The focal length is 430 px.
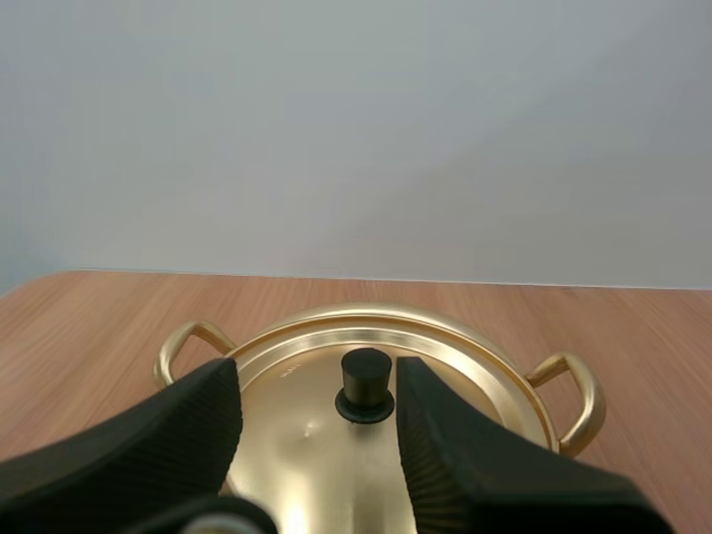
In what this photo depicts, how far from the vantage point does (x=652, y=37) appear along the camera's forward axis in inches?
12.94

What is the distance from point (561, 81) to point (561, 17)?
4.7cm

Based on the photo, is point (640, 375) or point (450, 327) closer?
point (450, 327)

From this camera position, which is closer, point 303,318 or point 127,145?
point 303,318

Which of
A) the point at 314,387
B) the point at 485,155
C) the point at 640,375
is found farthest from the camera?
the point at 485,155

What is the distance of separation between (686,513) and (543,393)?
100 mm

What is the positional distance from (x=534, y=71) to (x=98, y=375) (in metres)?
0.410

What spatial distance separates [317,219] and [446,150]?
0.134m

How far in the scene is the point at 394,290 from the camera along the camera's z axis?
1.407 feet

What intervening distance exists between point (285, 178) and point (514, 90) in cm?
20.8

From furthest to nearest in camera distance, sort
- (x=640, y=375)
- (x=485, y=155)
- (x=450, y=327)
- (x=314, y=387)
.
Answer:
(x=485, y=155)
(x=640, y=375)
(x=450, y=327)
(x=314, y=387)

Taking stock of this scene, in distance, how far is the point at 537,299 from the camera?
16.57 inches

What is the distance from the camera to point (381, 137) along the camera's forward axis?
37.2 cm

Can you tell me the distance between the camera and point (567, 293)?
432 millimetres

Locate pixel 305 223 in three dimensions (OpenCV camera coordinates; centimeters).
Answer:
(-5.6, -4.1, 41.5)

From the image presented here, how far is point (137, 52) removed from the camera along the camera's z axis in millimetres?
342

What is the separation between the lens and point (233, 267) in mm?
442

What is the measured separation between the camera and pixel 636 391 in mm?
316

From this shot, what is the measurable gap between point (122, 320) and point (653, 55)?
0.489m

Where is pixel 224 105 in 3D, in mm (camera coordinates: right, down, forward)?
(-117, -135, 361)

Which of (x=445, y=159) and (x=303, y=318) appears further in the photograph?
(x=445, y=159)

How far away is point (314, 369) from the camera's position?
23.5 cm

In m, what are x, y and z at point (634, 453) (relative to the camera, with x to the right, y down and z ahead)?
(0.170, 0.118, 0.269)
